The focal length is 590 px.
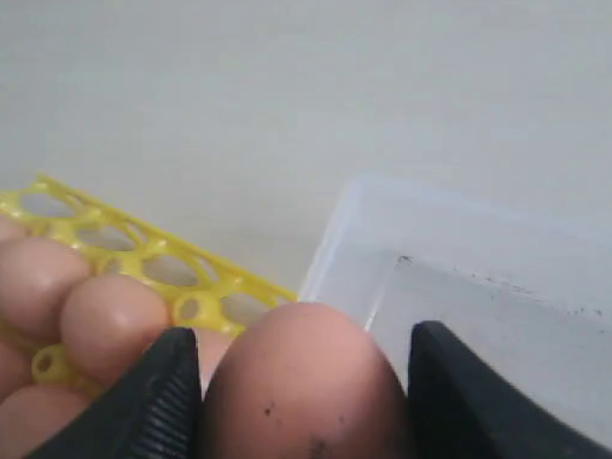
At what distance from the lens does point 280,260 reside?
292 millimetres

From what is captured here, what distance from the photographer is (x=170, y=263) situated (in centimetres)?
28.4

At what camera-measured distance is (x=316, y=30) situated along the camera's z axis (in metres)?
0.34

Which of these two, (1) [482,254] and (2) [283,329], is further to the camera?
(1) [482,254]

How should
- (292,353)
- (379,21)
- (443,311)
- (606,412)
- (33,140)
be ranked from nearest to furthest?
(292,353) → (606,412) → (443,311) → (379,21) → (33,140)

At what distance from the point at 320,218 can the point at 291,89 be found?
0.08 m

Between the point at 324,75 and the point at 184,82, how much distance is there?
9.2 centimetres

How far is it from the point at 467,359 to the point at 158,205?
0.26m

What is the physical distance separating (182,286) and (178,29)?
0.19 m

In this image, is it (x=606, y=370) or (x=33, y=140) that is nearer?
(x=606, y=370)

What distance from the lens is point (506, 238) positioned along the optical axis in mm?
246

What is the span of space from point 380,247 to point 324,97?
0.314ft

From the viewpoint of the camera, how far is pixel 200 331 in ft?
0.74

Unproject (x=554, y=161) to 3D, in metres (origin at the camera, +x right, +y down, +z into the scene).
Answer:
(0.110, -0.030, 0.267)

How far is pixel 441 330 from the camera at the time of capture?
0.373ft

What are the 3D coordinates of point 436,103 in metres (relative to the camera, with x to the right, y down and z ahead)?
(0.065, -0.063, 0.298)

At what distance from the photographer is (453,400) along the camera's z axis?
93mm

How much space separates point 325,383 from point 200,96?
281 mm

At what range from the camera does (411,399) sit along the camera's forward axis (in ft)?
0.39

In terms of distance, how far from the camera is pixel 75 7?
0.43m

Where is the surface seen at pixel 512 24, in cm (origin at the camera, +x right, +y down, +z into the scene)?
(10.4, -10.3, 30.0)

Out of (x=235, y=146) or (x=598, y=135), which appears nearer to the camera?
(x=598, y=135)

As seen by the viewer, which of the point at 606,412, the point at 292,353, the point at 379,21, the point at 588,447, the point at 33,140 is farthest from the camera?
the point at 33,140
